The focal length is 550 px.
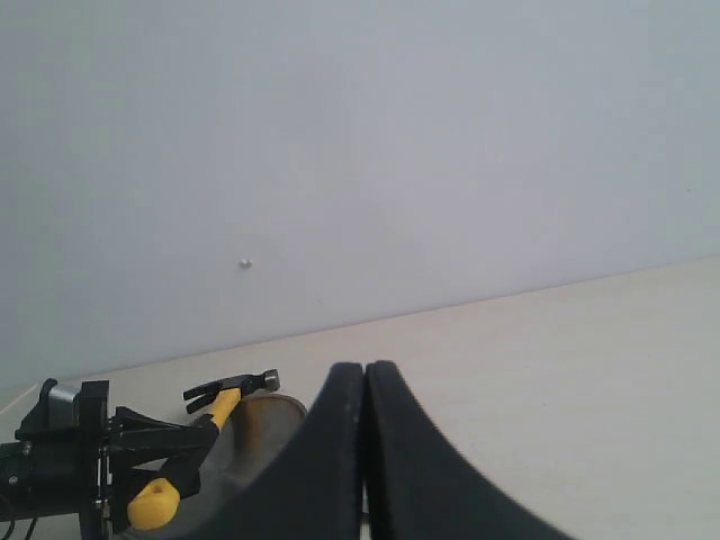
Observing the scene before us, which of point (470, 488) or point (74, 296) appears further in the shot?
point (74, 296)

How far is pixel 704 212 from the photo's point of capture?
59.1cm

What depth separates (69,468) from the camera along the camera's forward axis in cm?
37.9

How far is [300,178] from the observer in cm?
69.0

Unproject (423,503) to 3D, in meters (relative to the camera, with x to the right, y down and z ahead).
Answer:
(0.008, 0.031, 0.068)

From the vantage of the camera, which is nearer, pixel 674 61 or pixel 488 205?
pixel 674 61

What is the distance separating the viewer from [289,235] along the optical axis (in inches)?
28.78

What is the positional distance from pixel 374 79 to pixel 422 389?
33.8 centimetres

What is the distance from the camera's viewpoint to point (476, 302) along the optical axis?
70.1 centimetres

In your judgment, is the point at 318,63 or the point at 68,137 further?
the point at 68,137

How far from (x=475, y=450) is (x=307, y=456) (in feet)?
1.351

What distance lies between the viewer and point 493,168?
2.052 ft

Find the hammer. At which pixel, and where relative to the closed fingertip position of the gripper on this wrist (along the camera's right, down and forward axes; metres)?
(231, 392), offset (-0.138, 0.120, 0.478)

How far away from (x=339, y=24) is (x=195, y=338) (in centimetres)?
51.1

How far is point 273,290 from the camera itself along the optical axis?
0.777 metres

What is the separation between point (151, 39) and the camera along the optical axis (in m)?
0.659

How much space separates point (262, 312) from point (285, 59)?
0.354m

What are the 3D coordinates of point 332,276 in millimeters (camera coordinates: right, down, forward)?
(-35, 36, 742)
